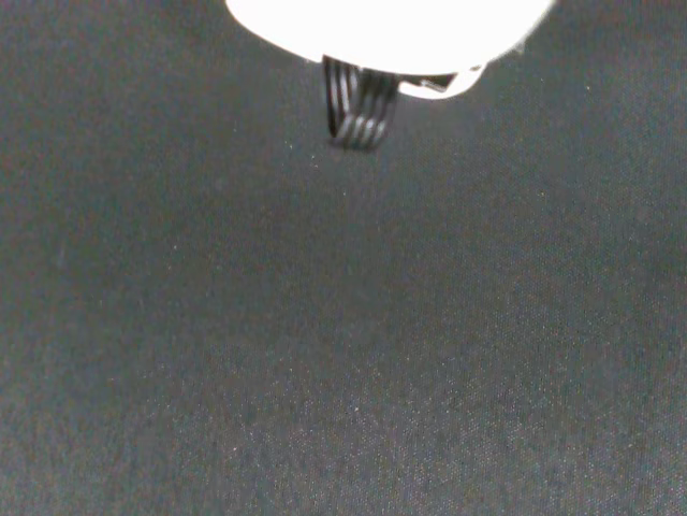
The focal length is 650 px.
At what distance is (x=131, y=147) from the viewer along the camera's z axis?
0.214m

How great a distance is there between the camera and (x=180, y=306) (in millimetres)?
206

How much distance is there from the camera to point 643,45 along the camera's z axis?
0.200 m

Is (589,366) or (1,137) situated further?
(1,137)

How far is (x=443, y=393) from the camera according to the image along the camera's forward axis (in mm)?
195

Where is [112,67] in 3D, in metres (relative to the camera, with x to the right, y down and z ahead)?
(-0.077, -0.063, 0.218)

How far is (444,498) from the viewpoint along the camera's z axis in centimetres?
19.1

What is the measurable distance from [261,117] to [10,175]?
0.085 metres

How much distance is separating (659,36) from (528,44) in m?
0.038

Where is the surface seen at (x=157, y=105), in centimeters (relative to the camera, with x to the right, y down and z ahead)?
(-6.2, -5.0, 21.5)

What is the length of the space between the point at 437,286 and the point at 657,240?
2.56 inches

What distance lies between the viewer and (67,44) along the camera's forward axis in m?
0.220

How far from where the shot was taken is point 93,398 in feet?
0.675

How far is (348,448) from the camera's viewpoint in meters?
0.196

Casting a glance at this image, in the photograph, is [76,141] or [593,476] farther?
[76,141]

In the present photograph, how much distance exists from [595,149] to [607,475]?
95 mm

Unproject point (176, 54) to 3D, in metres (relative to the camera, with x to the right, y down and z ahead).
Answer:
(-0.055, -0.067, 0.216)

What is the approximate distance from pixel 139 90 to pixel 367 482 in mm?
143

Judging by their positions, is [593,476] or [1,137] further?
[1,137]

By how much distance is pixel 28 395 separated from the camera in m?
0.208

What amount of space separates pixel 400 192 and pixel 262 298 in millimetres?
54
